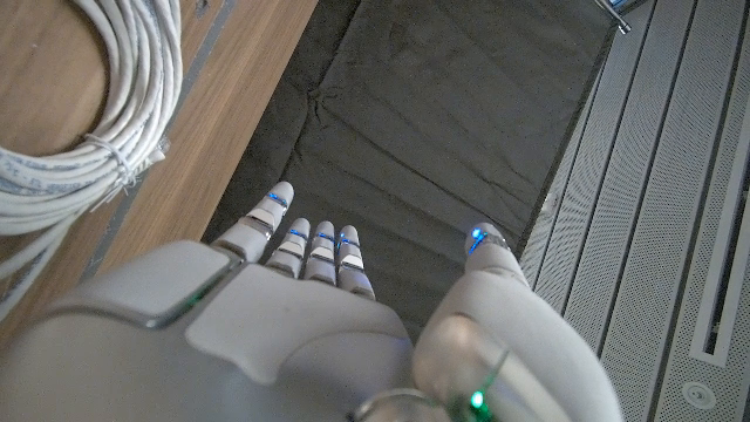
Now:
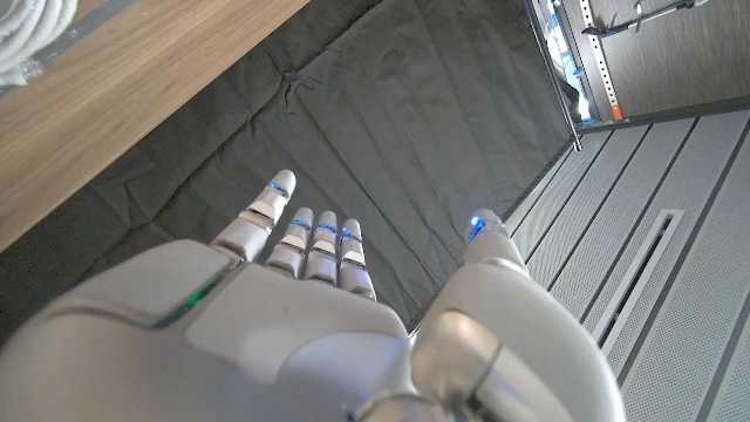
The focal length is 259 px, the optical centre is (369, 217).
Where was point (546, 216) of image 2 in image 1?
[608, 123]
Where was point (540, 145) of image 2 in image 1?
[580, 47]
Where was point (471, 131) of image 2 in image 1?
[499, 67]
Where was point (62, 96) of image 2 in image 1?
[173, 172]
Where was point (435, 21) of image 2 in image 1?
out of view
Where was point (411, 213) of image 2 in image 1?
[466, 174]
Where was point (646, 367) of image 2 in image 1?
out of view
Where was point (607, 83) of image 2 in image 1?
out of view
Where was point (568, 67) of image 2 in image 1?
out of view
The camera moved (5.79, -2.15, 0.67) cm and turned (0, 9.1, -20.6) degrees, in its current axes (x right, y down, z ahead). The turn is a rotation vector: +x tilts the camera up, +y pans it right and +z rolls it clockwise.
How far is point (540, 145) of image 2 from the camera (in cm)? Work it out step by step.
In image 1: (580, 47)
Lens distortion: small, but non-square pixels can throw off triangulation
Estimated depth ≈ 96.7 cm
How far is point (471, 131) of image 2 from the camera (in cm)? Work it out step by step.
In image 1: (499, 67)
Lens distortion: small, but non-square pixels can throw off triangulation
Estimated depth ≈ 84.7 cm
